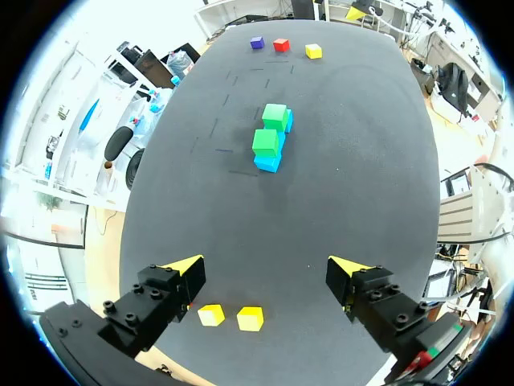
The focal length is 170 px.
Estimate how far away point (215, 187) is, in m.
0.28
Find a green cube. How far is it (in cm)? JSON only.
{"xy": [265, 146], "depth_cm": 21.0}
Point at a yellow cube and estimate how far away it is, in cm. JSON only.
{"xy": [211, 314], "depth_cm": 20.7}
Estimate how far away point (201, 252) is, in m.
0.26
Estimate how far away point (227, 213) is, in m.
0.27
